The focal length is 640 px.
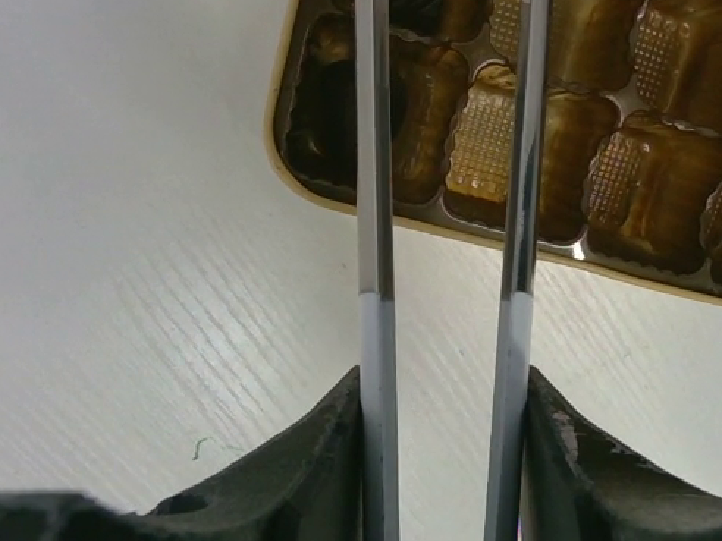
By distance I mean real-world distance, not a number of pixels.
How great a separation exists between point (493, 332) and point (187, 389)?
112 millimetres

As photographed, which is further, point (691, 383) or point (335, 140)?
point (691, 383)

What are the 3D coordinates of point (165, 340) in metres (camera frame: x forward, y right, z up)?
(0.230, -0.066, -0.025)

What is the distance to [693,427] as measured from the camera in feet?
0.811

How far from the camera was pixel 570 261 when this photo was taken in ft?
0.571

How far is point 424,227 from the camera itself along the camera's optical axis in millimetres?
171

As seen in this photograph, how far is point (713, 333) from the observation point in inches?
9.43

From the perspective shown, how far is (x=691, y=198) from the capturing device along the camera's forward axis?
0.182 m

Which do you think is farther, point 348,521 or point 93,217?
point 93,217

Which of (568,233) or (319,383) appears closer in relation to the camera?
(568,233)

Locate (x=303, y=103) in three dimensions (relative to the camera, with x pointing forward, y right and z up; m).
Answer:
(0.164, -0.014, 0.042)

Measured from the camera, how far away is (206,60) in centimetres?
21.2

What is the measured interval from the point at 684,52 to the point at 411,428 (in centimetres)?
15.9

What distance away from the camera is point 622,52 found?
0.175m

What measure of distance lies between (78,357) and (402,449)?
118 mm

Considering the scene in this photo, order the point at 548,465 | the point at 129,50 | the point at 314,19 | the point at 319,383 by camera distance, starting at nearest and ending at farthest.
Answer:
the point at 548,465 < the point at 314,19 < the point at 129,50 < the point at 319,383

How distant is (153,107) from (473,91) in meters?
0.101

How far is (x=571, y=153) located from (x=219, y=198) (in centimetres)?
11.5

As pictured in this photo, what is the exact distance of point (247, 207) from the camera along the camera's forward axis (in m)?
0.222

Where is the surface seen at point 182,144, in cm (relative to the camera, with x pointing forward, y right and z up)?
(21.7, -5.6, 4.0)

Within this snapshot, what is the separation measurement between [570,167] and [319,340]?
0.352 ft

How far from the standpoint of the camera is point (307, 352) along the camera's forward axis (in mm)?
233

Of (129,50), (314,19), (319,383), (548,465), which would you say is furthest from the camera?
(319,383)
